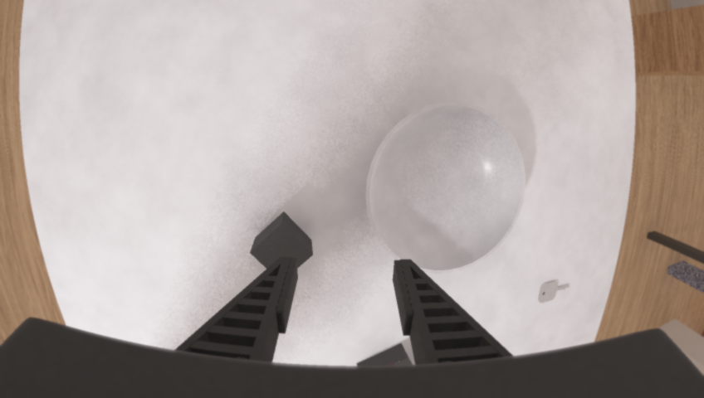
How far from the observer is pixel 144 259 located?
0.280 m

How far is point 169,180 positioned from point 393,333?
0.843 feet

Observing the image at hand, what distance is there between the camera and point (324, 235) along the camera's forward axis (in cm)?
29.9

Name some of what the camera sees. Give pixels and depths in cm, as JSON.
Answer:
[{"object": "key", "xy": [550, 290], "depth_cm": 35.1}, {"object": "block", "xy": [281, 242], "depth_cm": 25.9}]

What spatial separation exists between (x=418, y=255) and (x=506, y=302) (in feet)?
0.470

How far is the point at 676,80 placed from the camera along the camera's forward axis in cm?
110.0

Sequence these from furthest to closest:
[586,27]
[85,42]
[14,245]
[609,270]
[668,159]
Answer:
[668,159] > [14,245] > [609,270] > [586,27] > [85,42]

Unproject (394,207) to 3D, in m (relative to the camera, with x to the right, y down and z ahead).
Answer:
(0.036, 0.007, 0.294)

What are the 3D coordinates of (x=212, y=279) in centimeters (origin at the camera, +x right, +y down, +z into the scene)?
(-12.6, 7.3, 29.4)

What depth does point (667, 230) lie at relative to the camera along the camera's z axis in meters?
1.290

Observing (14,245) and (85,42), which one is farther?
(14,245)

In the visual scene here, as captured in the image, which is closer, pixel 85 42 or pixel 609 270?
pixel 85 42

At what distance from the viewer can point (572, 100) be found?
11.95 inches

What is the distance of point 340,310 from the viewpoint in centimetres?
31.8

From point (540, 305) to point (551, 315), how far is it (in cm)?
3.1

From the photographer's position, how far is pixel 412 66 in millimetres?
275

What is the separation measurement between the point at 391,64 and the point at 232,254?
212 mm

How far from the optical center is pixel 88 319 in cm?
28.4
